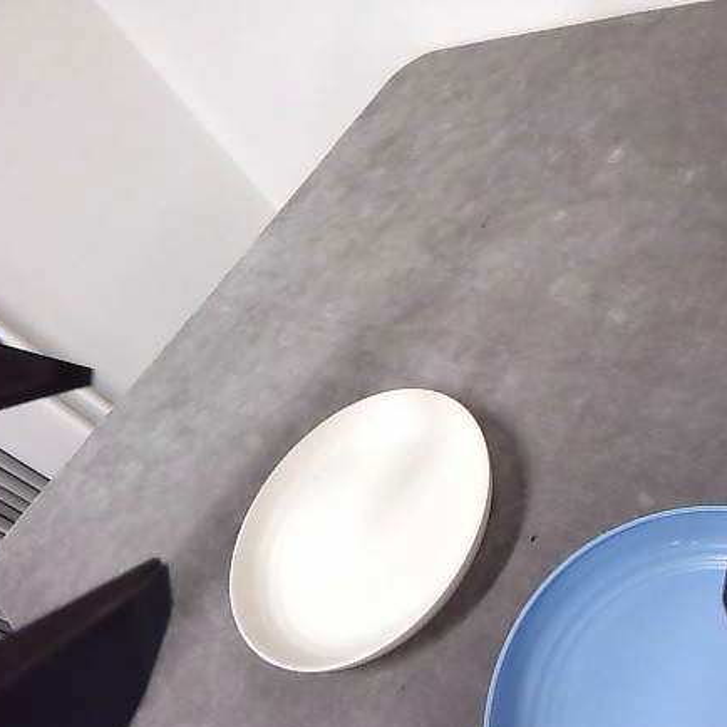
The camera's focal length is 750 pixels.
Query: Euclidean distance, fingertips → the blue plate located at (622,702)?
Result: ~26.6 cm
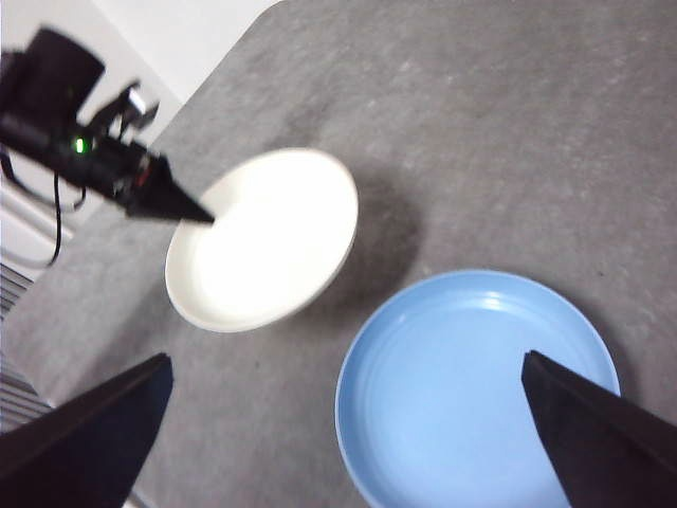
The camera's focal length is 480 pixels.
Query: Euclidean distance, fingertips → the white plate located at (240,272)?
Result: ~35.4 cm
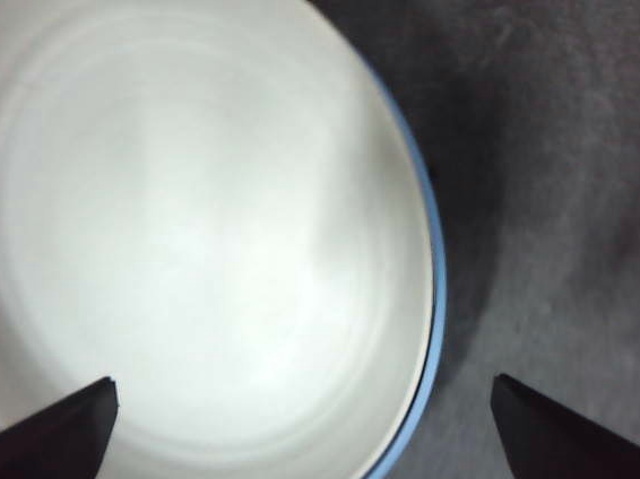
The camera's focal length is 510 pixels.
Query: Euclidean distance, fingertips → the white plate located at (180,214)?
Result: ~10.7 cm
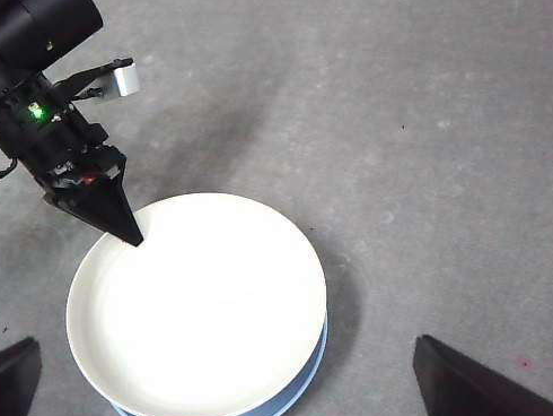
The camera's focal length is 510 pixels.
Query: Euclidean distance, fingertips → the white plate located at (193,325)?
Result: ~29.8 cm
